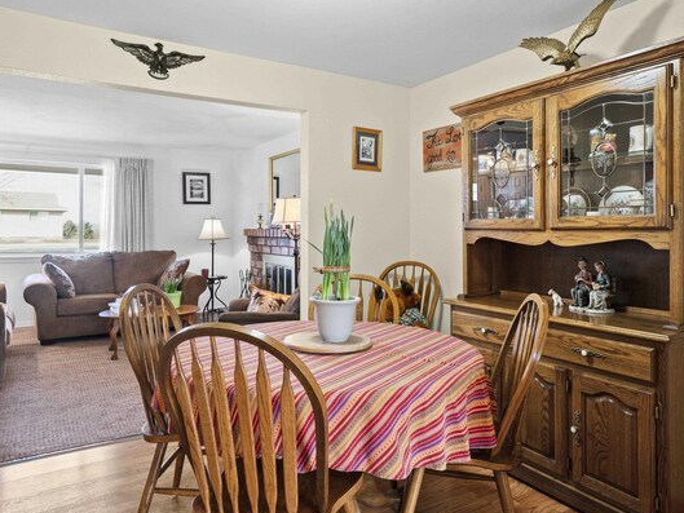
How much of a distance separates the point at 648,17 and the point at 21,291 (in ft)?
22.7

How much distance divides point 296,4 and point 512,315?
72.6 inches

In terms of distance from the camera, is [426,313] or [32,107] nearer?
[426,313]

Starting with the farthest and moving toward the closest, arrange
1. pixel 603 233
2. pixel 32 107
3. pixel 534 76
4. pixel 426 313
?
1. pixel 32 107
2. pixel 426 313
3. pixel 534 76
4. pixel 603 233

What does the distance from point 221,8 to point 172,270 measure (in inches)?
153

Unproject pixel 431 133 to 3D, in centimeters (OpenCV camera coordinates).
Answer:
(64, -89, 368)

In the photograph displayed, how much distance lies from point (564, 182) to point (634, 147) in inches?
13.1

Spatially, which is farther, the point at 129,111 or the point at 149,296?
the point at 129,111

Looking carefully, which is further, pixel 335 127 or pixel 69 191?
pixel 69 191

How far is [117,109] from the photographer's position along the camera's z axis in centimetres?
475

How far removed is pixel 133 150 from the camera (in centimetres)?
686

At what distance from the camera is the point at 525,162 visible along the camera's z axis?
2.56m

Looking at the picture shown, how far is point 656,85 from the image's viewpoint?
77.7 inches

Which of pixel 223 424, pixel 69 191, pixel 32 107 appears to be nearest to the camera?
pixel 223 424

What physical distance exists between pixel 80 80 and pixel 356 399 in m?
2.41

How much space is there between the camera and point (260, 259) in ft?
21.4

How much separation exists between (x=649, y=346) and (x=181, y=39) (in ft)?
9.20

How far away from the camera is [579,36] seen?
2.36 metres

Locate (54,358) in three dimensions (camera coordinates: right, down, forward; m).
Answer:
(-2.69, 0.96, 4.82)

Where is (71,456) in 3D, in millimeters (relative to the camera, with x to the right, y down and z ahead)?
(-1437, 1065, 2734)

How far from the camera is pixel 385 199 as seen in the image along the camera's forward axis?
3823 millimetres

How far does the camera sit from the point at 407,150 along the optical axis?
12.8 feet

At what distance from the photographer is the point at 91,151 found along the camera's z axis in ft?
21.8
